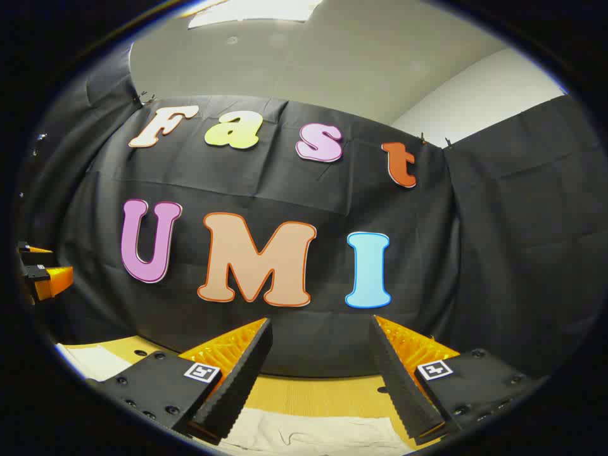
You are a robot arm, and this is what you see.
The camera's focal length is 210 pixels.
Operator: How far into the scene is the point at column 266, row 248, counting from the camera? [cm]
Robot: Approx. 61.8 cm
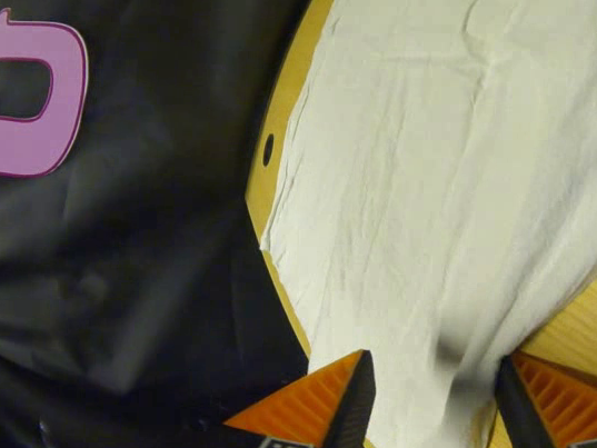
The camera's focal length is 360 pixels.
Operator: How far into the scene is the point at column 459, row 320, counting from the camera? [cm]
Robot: Approx. 14.3 cm
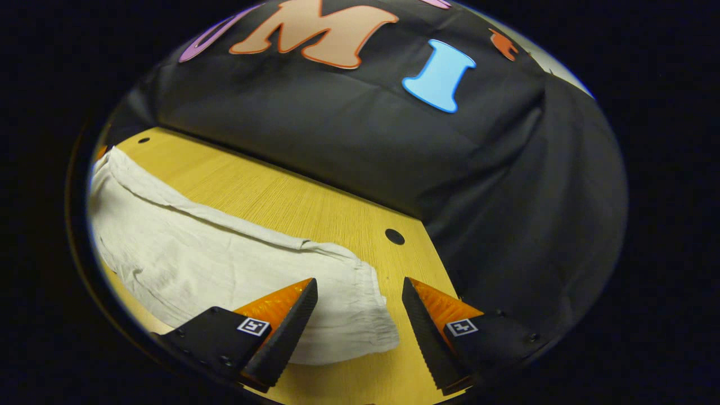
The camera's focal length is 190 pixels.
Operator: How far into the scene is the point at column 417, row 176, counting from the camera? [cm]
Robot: Approx. 49.8 cm
